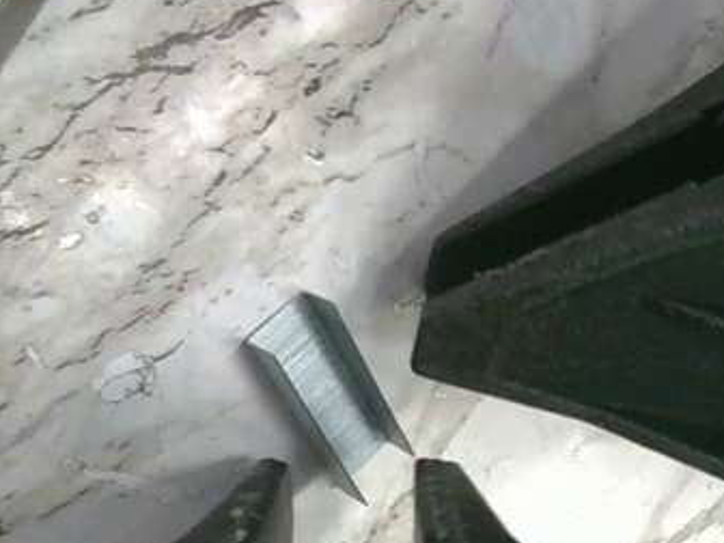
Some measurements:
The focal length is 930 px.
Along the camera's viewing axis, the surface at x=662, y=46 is 18.5cm out.
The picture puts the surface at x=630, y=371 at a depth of 13.6cm.
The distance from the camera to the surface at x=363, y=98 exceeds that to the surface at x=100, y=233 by 2.0cm.
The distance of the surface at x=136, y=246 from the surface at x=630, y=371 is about 7.3cm.
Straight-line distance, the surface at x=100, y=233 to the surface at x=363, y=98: 4.5cm.
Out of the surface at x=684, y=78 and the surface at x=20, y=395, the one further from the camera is the surface at x=684, y=78.
